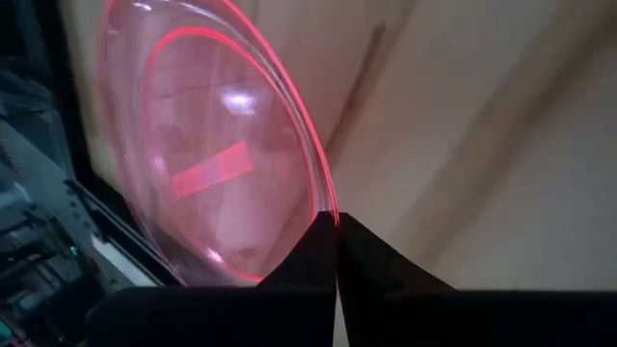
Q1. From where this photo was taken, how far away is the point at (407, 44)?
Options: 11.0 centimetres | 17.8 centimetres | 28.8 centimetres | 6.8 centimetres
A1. 11.0 centimetres

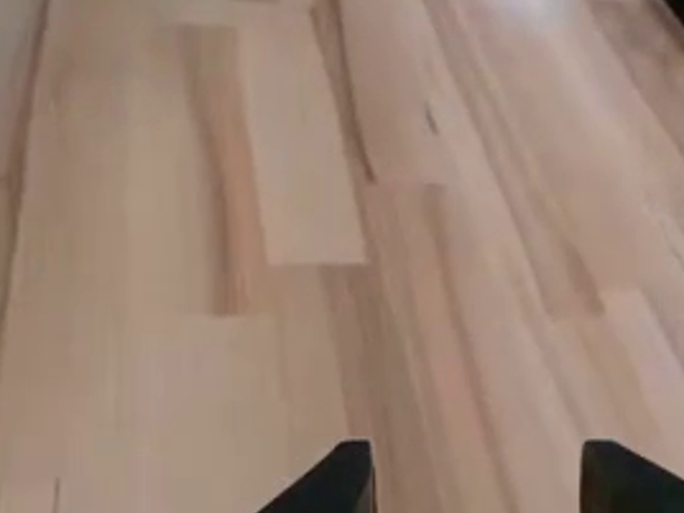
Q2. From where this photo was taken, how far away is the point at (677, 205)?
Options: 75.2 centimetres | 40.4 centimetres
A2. 40.4 centimetres

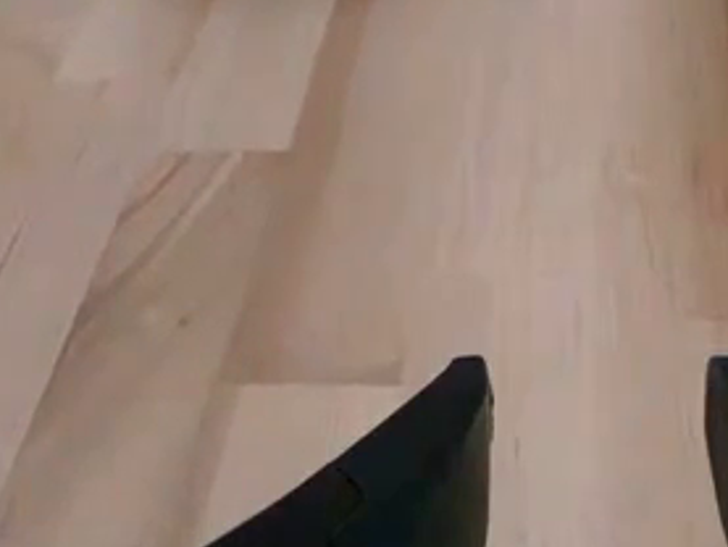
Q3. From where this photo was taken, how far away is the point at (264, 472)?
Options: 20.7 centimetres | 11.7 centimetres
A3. 20.7 centimetres

